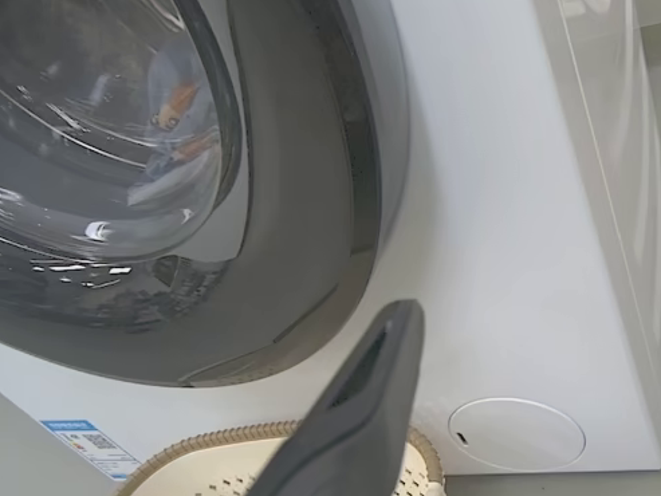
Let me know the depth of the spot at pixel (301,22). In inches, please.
~10.1 in.
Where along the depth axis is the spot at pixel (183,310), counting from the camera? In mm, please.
~415 mm.
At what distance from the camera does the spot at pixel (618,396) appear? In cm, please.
~39.0 cm.
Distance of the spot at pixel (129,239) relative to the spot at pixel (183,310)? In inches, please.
~3.2 in.
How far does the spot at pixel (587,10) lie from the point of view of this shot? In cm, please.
~34.3 cm.
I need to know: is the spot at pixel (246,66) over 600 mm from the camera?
No.
